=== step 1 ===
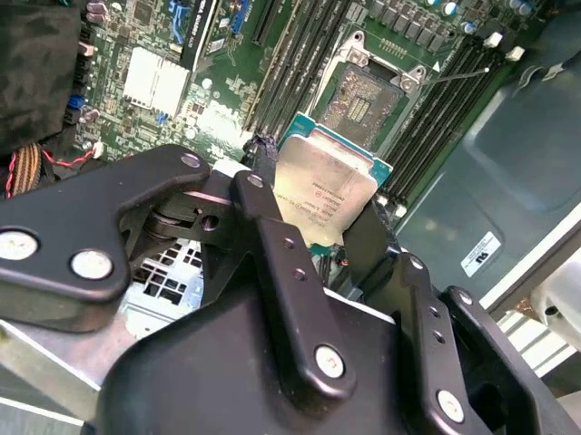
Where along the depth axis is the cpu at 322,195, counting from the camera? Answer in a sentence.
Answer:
The estimated depth of the cpu at 322,195 from the camera is 150 mm.
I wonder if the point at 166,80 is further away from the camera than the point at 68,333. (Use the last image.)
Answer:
yep
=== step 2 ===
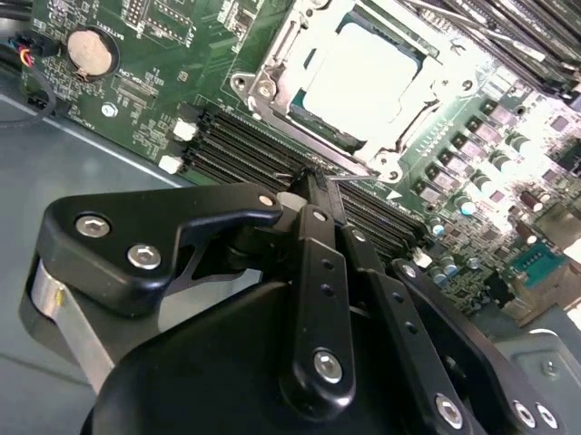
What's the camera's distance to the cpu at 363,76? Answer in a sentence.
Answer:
The camera is separated from the cpu at 363,76 by 165 mm.
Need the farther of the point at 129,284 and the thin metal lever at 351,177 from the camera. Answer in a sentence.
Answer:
Of the two, the point at 129,284 and the thin metal lever at 351,177, the farther is the thin metal lever at 351,177.
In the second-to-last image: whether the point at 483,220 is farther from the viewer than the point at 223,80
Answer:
nope
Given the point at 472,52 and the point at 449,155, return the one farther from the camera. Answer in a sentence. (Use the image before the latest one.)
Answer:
Between the point at 472,52 and the point at 449,155, the greater distance from the camera belongs to the point at 449,155.
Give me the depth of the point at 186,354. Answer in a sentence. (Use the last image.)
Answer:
Measured from the camera, the point at 186,354 is 63 mm away.
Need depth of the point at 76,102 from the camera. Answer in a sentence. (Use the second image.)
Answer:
By my estimate, the point at 76,102 is 184 mm from the camera.
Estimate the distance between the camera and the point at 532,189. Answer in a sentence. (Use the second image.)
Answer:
The point at 532,189 is at a depth of 201 mm.
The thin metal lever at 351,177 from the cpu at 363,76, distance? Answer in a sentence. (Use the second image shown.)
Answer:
The real-world distance between the thin metal lever at 351,177 and the cpu at 363,76 is approximately 56 mm.
